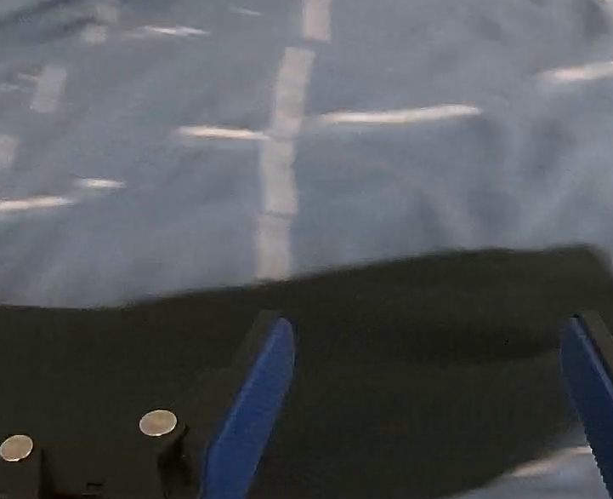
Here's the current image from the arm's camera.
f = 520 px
> Is the spot at pixel (224, 32) less than 0.2 metres out from the lens? True or false?
False
> Would the spot at pixel (119, 387) be more than 0.1 metres from the camera in this shot? True or false?
True
> What depth does the camera see the spot at pixel (20, 2) at (m)?
0.624
> Tell me how far into the scene the spot at pixel (291, 157) sits, measured from the camera. Answer in m.
0.394
> Figure out whether the spot at pixel (476, 197) or the spot at pixel (202, 447) is nearer the camera.
spot at pixel (202, 447)
> 0.19 metres: is the spot at pixel (585, 279) farther than that from the camera? True or false?
True
